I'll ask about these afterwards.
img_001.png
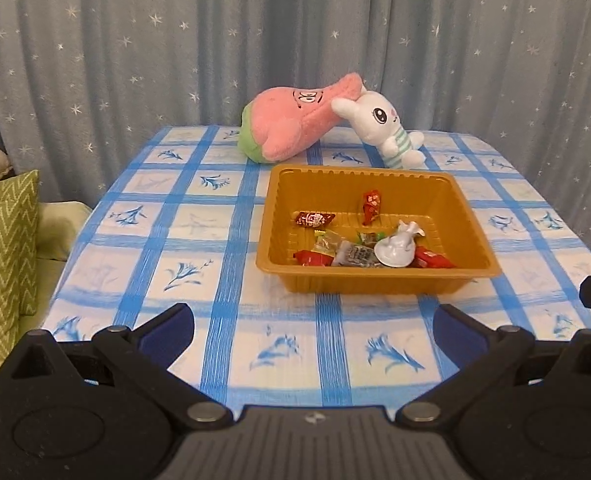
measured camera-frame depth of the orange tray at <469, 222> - 0.433 m
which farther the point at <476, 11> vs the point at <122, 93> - the point at <122, 93>
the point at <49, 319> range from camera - 0.361 m
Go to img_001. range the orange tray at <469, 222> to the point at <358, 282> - 0.173 m
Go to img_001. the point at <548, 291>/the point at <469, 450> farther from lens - the point at <548, 291>
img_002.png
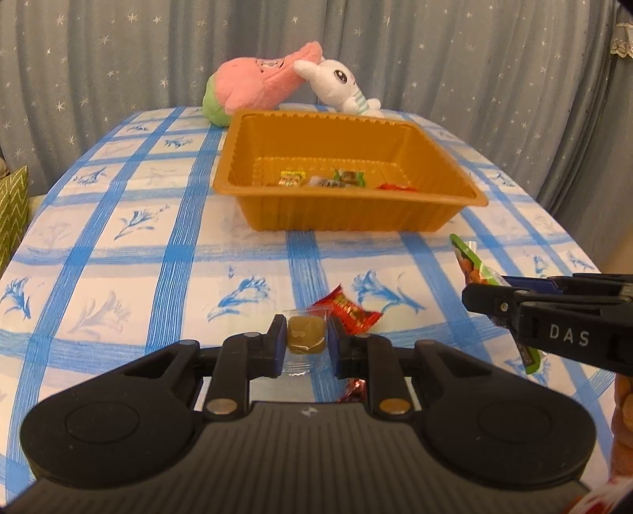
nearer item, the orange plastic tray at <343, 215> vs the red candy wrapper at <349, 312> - the red candy wrapper
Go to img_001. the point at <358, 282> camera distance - 0.394 m
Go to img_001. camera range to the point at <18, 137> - 0.842 m
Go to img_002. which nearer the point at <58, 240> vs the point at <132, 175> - the point at <58, 240>
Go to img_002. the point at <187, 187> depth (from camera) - 0.337 m
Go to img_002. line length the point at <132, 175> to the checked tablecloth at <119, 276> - 0.195 m
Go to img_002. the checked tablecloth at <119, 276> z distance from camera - 0.224 m
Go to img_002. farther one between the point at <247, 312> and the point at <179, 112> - the point at <179, 112>
